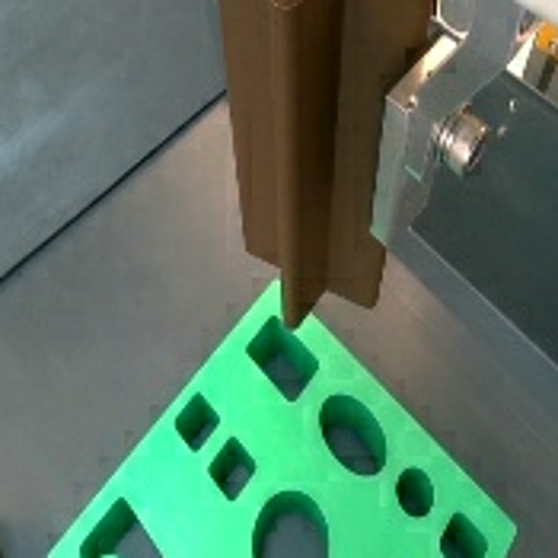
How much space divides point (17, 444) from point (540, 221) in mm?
455

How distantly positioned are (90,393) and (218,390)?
13.3cm

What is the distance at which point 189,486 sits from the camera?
1.193 ft

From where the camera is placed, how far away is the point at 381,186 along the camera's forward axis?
0.134 metres

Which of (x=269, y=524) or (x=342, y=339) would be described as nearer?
(x=269, y=524)

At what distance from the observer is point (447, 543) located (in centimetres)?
37.9

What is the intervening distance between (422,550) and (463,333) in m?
0.172

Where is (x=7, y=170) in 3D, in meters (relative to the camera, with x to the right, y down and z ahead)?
(-0.264, -0.080, 0.487)

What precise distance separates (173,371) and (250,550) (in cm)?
15.3

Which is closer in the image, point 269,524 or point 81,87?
point 269,524

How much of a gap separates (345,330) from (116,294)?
223mm

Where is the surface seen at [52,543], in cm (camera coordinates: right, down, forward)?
(-17.7, 15.5, 39.9)

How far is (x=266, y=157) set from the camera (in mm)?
149

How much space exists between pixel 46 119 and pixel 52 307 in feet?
0.463

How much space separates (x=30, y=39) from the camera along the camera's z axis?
47.5 centimetres

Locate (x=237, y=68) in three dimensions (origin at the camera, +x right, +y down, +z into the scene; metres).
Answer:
(-0.011, -0.043, 0.134)

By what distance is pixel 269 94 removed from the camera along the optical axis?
0.134 meters

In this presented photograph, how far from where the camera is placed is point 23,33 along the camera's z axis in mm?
471

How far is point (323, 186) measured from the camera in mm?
144

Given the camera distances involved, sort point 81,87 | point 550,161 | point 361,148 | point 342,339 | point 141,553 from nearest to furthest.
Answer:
point 361,148 < point 550,161 < point 141,553 < point 342,339 < point 81,87

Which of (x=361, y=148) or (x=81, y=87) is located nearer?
(x=361, y=148)

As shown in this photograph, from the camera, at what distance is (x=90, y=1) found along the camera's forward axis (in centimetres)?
49.6

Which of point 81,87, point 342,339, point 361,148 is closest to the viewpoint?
point 361,148
